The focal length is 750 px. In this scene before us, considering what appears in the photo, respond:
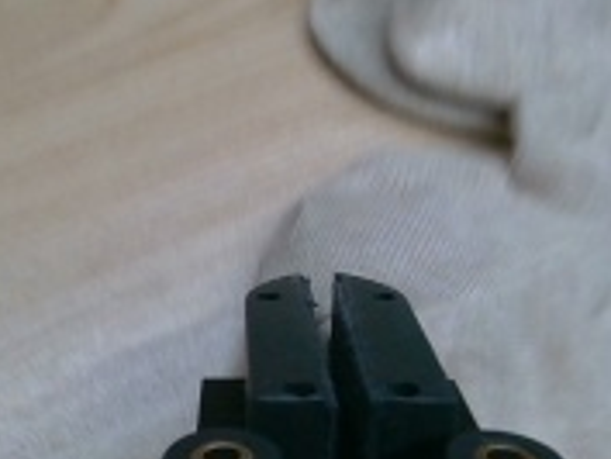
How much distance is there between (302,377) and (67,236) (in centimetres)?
6.8

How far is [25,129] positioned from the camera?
5.64 inches

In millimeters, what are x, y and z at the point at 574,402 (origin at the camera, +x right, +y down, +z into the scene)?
(41, 27, 116)

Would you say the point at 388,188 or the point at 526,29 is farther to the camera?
the point at 526,29

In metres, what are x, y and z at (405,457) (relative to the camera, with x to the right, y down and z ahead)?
(0.010, 0.023, 0.076)

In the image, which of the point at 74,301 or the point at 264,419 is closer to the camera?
the point at 264,419

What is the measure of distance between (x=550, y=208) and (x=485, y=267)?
0.100 ft

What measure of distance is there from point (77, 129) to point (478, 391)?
89 mm

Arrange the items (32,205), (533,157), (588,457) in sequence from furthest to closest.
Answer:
(533,157) → (32,205) → (588,457)

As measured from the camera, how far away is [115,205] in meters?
0.138

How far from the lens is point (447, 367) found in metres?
0.115

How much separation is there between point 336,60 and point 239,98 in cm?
2.5

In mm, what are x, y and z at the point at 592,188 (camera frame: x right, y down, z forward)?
(56, -8, 154)

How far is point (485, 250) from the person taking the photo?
0.434 feet

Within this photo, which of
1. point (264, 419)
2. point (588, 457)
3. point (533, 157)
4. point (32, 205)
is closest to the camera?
point (264, 419)

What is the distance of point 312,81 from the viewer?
0.542 feet

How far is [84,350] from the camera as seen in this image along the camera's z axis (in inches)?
4.74

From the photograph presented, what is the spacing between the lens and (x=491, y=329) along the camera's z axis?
12.2 cm

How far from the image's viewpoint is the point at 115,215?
0.447 ft

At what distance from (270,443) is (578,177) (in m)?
0.105

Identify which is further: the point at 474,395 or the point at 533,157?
the point at 533,157

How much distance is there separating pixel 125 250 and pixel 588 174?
92mm

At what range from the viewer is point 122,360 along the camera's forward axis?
0.396 ft
